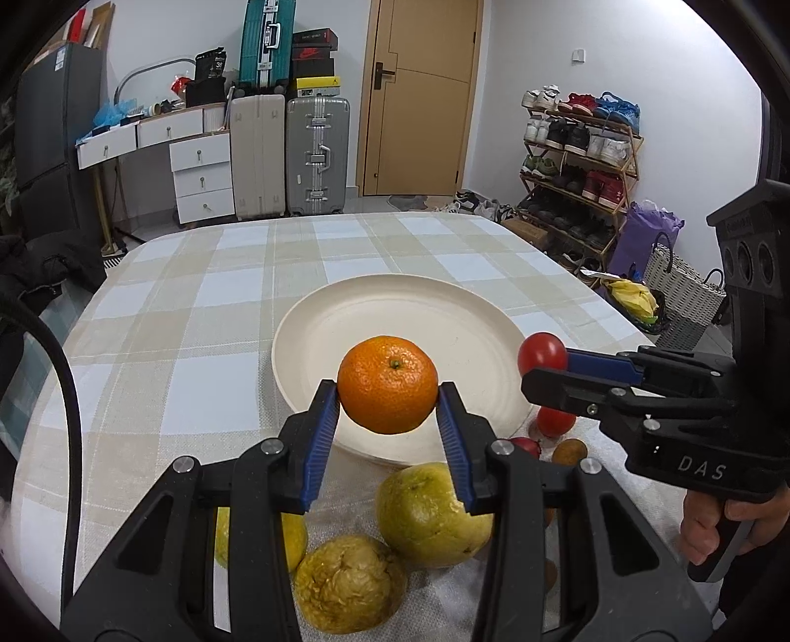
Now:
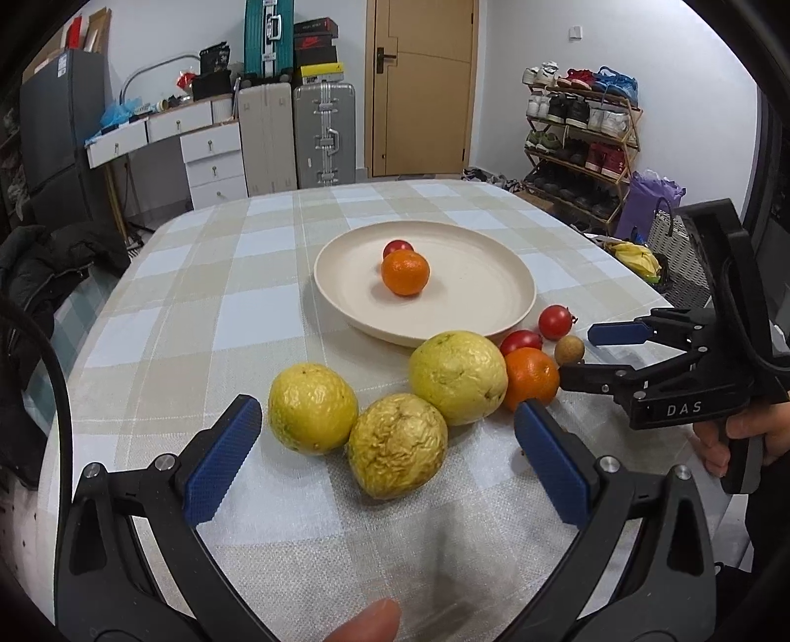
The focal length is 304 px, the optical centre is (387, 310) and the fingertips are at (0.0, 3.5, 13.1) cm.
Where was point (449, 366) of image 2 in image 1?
[423, 521]
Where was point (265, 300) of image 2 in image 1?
[220, 373]
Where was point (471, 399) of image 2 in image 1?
[446, 554]
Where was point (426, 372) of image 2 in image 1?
[395, 521]
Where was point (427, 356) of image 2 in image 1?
[398, 503]
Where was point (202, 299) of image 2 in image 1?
[154, 361]
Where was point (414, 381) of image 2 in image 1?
[380, 522]
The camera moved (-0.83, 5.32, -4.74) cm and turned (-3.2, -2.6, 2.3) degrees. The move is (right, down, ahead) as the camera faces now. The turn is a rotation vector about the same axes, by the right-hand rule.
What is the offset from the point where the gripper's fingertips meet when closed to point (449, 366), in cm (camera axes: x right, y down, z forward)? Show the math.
In image 1: (423, 521)
Lens distortion: too large to triangulate
Depth: about 14.8 cm
Right of the camera = (x - centre x) * depth / focal length = (449 - 387) * 14.8 / 304 = 3.0 cm
Down from the camera = (y - centre y) * depth / focal length = (366 - 310) * 14.8 / 304 = 2.7 cm
From the fingertips = (right, down, depth) - fingertips = (3.0, 2.7, 14.8) - (0.0, 3.5, 13.1) = (3.0, -0.8, 1.7) cm
Would closing now pinch that exact spot? no
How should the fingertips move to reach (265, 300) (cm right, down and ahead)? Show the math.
In image 1: (220, 373)
Lens distortion: too large to triangulate
Depth: about 27.3 cm
Right of the camera: about -11.6 cm
Down from the camera: about -1.0 cm
From the fingertips = (right, down, depth) - fingertips = (-11.6, -1.0, 27.3) - (0.0, 3.5, 13.1) = (-11.6, -4.5, 14.2) cm
Would closing now pinch that exact spot? no
